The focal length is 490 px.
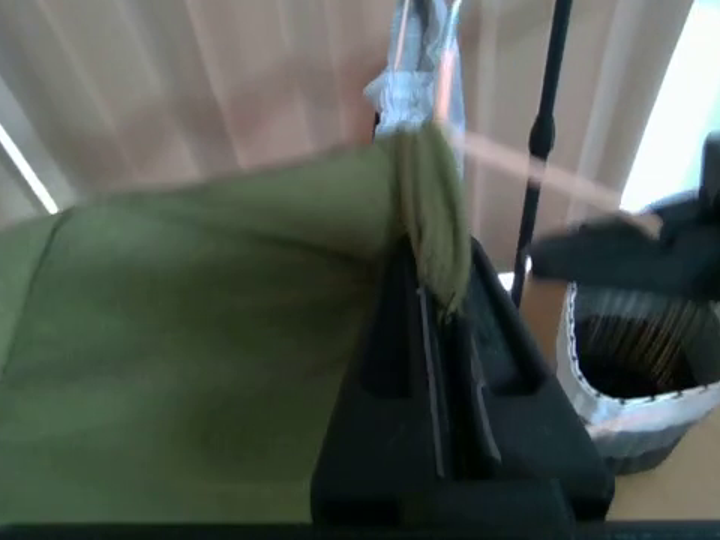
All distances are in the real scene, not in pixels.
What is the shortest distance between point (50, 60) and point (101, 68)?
1.98 inches

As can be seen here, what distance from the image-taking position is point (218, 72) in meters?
0.671

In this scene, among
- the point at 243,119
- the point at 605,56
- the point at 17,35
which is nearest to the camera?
the point at 17,35

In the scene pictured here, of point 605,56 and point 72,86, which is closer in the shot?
point 72,86

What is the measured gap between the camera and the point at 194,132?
0.696 metres

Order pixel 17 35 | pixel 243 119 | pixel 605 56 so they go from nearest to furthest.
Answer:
pixel 17 35 < pixel 243 119 < pixel 605 56

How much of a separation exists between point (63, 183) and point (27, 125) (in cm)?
8.1

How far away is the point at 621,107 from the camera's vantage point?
1.020 metres

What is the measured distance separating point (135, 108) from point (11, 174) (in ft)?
0.551

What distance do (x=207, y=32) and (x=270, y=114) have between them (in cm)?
13.9

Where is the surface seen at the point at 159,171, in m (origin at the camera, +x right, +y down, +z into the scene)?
(-0.283, -0.141, 0.709)

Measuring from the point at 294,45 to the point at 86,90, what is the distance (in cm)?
26.9

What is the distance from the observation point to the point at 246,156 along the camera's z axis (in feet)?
2.519

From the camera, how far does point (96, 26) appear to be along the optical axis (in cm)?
57.2

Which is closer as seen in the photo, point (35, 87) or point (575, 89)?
point (35, 87)

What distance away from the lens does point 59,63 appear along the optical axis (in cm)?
58.1

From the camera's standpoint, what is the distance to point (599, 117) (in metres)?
1.046

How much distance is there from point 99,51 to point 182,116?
117mm

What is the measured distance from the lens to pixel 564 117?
1045 mm

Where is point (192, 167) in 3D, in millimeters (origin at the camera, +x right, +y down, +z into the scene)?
(-239, -149, 718)

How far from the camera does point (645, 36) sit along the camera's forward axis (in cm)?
91.4

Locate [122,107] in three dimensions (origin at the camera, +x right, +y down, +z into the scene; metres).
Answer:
(-0.301, -0.208, 0.638)

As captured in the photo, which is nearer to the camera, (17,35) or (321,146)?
(17,35)
